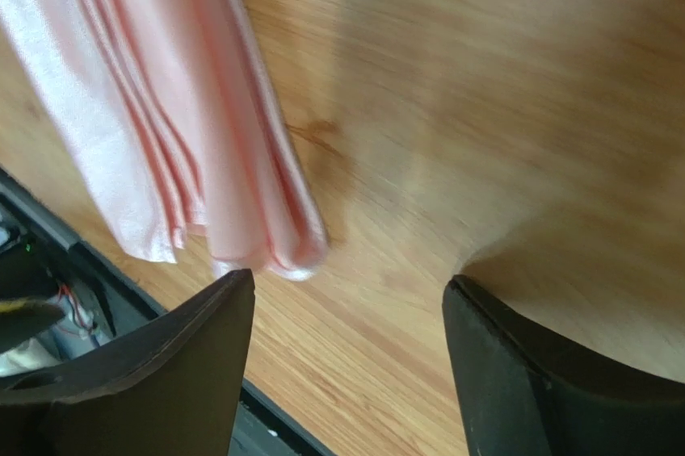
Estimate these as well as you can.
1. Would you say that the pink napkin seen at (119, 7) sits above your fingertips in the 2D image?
Yes.
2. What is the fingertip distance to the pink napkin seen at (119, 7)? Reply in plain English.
It measures 13.0 centimeters.
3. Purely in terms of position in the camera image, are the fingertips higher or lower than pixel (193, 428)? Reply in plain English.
The fingertips are higher in the camera image.
